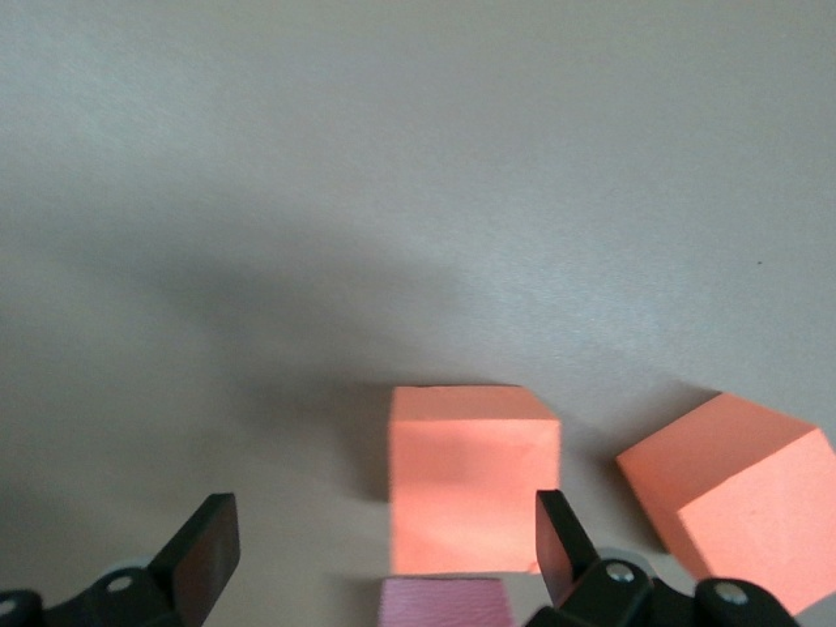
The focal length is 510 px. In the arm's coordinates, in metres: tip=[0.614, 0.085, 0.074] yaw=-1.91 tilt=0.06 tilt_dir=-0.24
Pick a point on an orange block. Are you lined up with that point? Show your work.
Orange block: at (469, 472)
Where the gripper would land: (391, 475)
Gap right in the image ≈ 0.028 m
Gap up in the image ≈ 0.000 m
Image right, in the arm's axes = (cos(yaw), sin(yaw)) = (cos(-1.91), sin(-1.91)) = (-0.333, -0.943)
Image up, in the arm's axes = (-sin(yaw), cos(yaw)) = (0.943, -0.333)
Move = gap right × image right + gap up × image up = 0.028 × (-0.333, -0.943) + 0.000 × (0.943, -0.333) = (-0.009, -0.026) m
New position = tip + move = (0.614, 0.085) + (-0.009, -0.026) = (0.605, 0.059) m
Distance to move = √((-0.009)² + (-0.026)²) = 0.028 m
Lined up (within 0.02 m)? 0.028 ≥ 0.02, so no
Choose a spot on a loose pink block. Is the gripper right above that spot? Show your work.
Loose pink block: at (444, 601)
Where the gripper would land: (391, 475)
Gap right in the image ≈ 0.022 m
Gap up in the image ≈ -0.076 m
Image right, in the arm's axes = (cos(yaw), sin(yaw)) = (cos(-1.91), sin(-1.91)) = (-0.333, -0.943)
Image up, in the arm's axes = (-sin(yaw), cos(yaw)) = (0.943, -0.333)
Move = gap right × image right + gap up × image up = 0.022 × (-0.333, -0.943) + (-0.076) × (0.943, -0.333) = (-0.079, 0.005) m
New position = tip + move = (0.614, 0.085) + (-0.079, 0.005) = (0.535, 0.090) m
Distance to move = √((-0.079)² + 0.005²) = 0.079 m
Lined up (within 0.02 m)? 0.079 ≥ 0.02, so no
